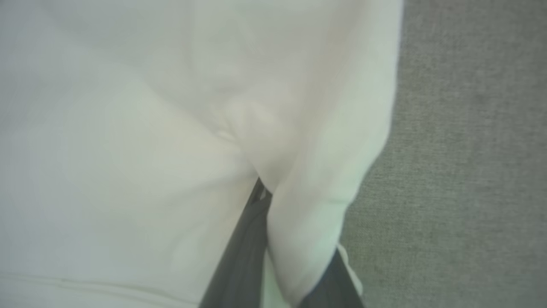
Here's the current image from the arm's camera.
What's the depth to pixel x=410, y=295? I need it in cm. 10.2 centimetres
What's the depth to pixel x=488, y=230? I need it in cm. 9.4 centimetres
What's the depth to pixel x=489, y=17? I need it in cm. 8.3 centimetres
What's the depth to pixel x=432, y=217? I need it in cm. 9.6 centimetres
What's the depth to pixel x=496, y=272? I need it in cm. 9.7 centimetres
What's the depth to pixel x=489, y=60? I need it in cm. 8.5 centimetres
